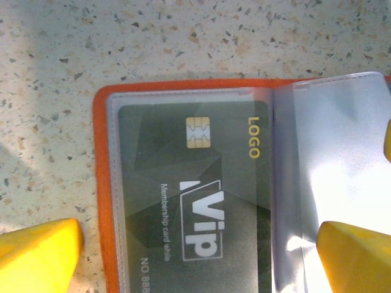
the card holder at (101, 184) ahead of fingertips along the gripper's axis (inches) = 0.4
planar end effector move to the card holder at (101, 184) (inches; positive means right and up) = (-1.5, 0.6)
